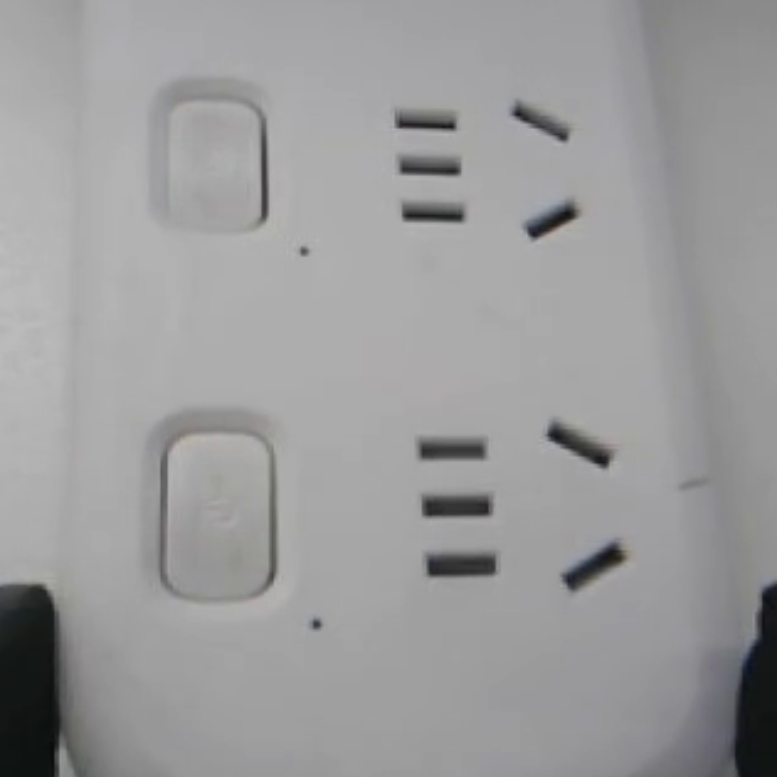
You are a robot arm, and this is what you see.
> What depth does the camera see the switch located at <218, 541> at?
11.8 cm.
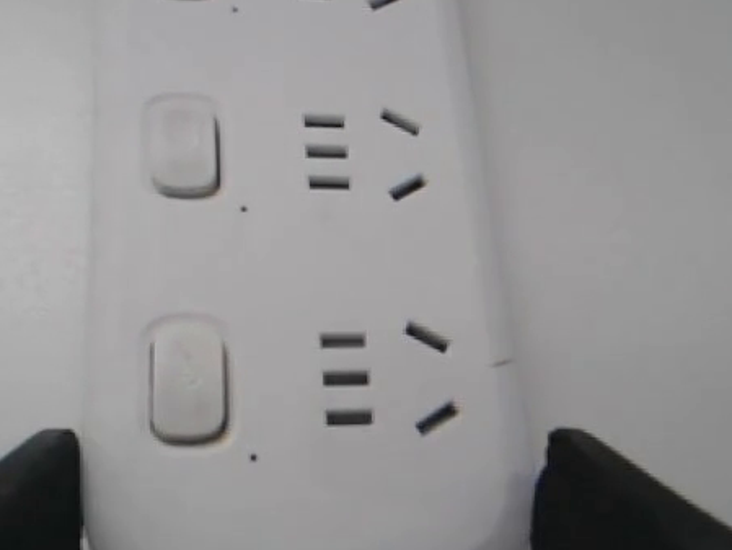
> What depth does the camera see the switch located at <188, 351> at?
12.4 cm.
